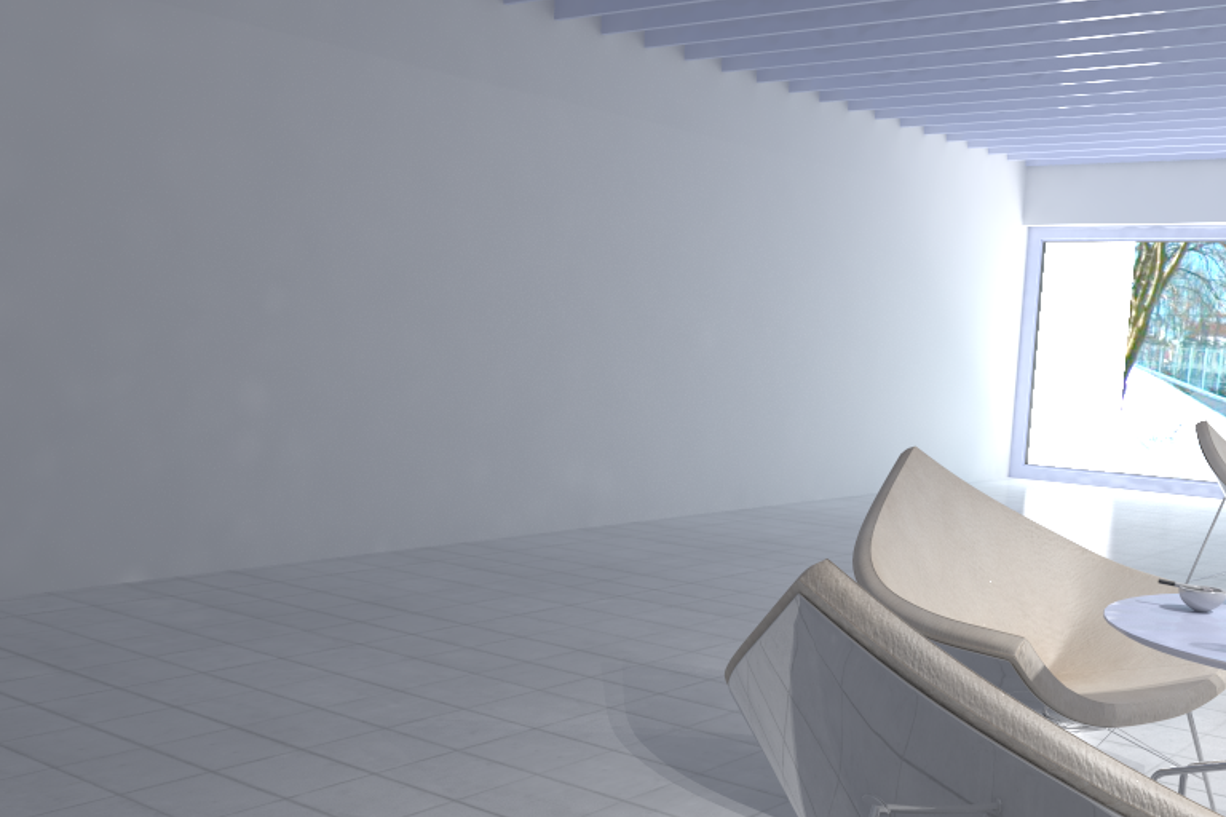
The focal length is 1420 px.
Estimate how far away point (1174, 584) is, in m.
2.62
